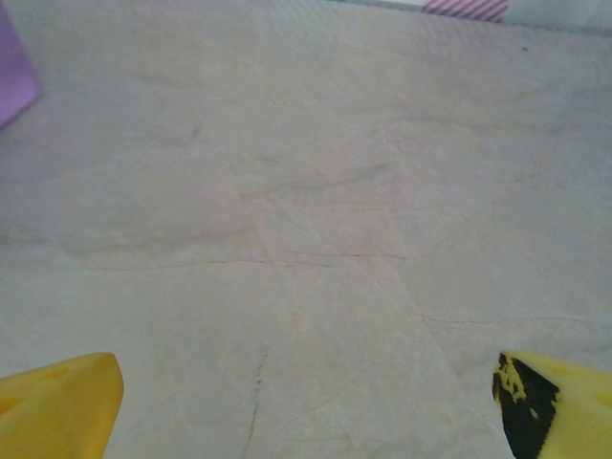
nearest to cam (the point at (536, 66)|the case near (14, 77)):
the case near (14, 77)
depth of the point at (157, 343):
156 mm
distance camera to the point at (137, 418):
138 mm
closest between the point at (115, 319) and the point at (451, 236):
the point at (115, 319)
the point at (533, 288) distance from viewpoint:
187 mm
